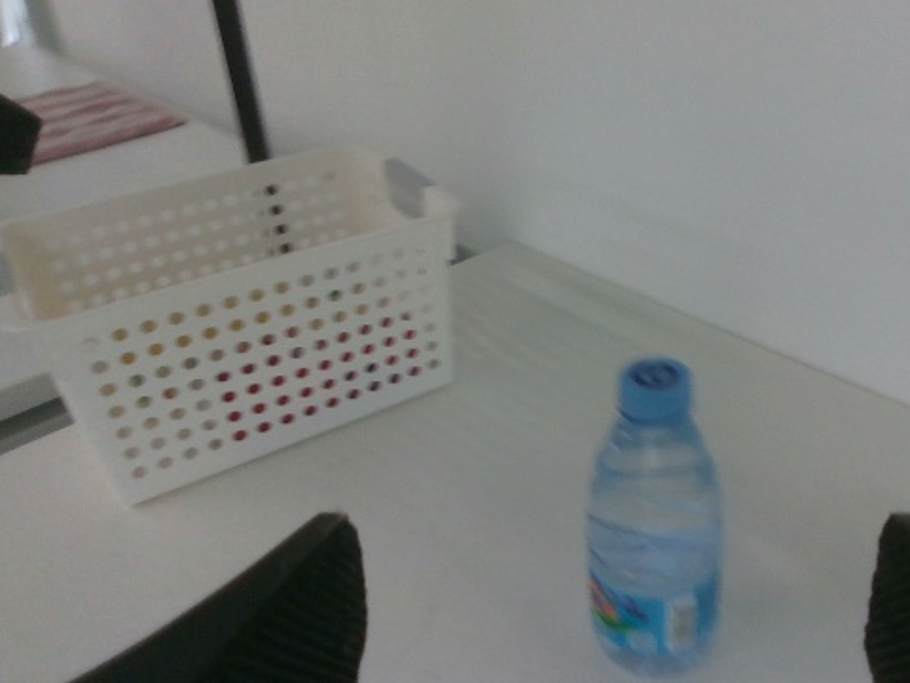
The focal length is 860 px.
Projected onto the approach axis, the distance from the fingertips to the bottle at (656, 522) comes to 21.5 cm.
Lining my fingers up with the bottle at (656, 522) takes a sideways move of 2.6 cm to the right.
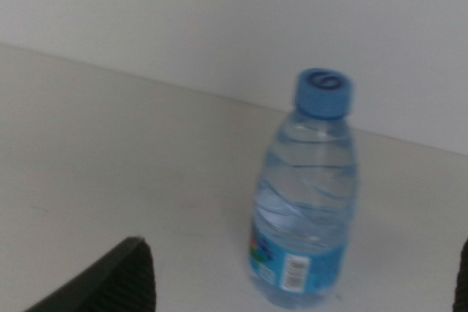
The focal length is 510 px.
Projected onto the approach axis, the distance from the fingertips to the bottle at (304, 198) comes to 16.4 cm.
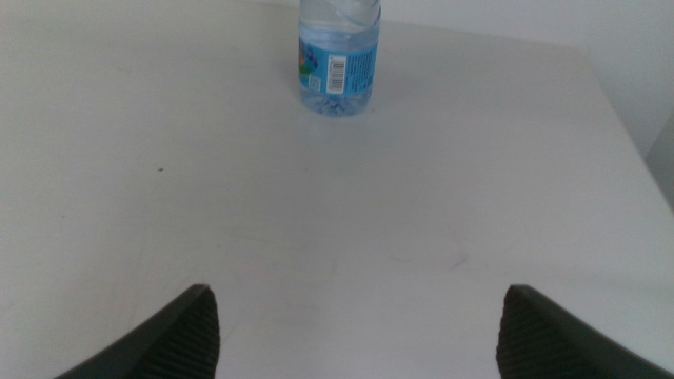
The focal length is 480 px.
Projected onto the approach axis, the distance from the fingertips to the bottle at (337, 63) comes to 27.7 cm.
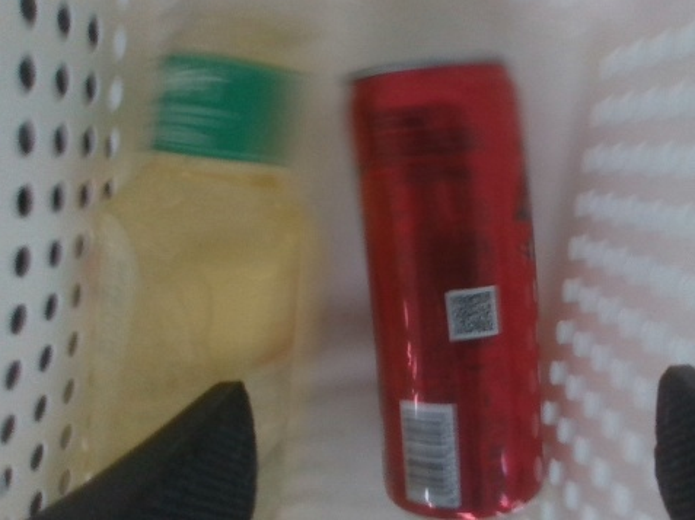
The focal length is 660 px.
Projected onto the approach axis, the distance from the fingertips to the yellow bottle at (211, 273) comes to 6.4 cm.
